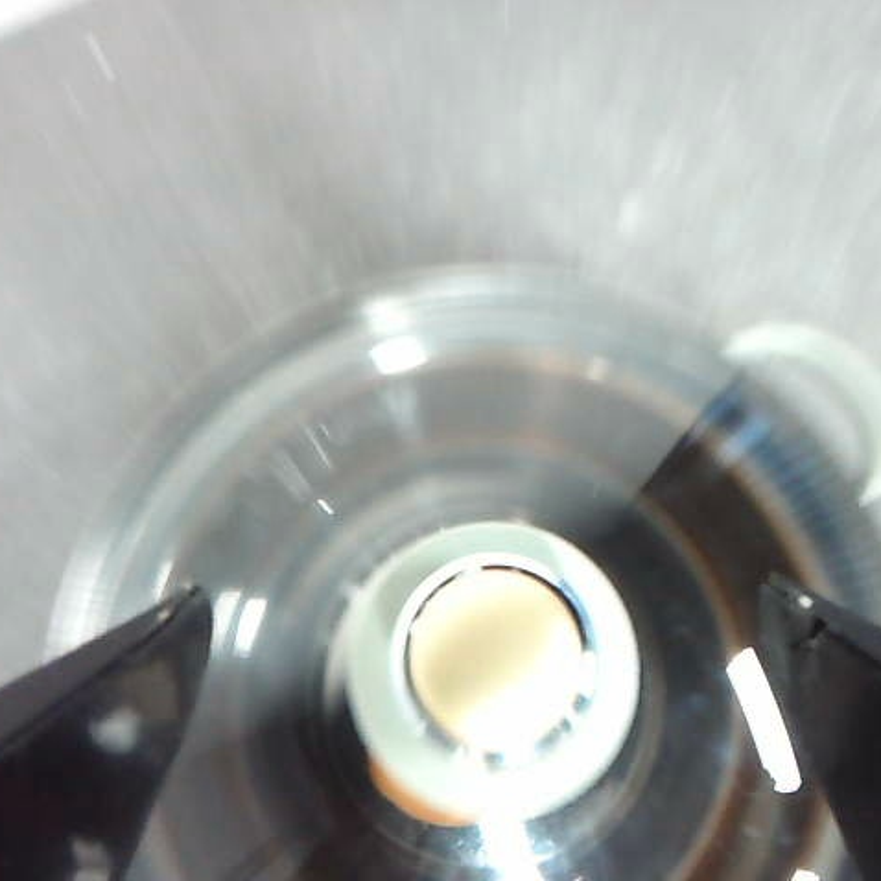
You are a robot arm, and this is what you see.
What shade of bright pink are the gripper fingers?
The gripper fingers aren't pink; they are black.
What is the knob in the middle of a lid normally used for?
It is gripped to lift the lid off or put it back on.
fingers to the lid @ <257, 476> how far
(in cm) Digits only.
15.3
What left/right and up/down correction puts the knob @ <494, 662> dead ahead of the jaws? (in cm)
right 0.1; down 4.0
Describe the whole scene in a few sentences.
A round, shiny, see-through lid with a pale raised knob in its middle is seen from above, over a grey surface. Black gripper fingers reach in from the left and right sides, and a pale green curved loop sticks out at the right. The picture is somewhat blurry, with bright reflections on the lid.
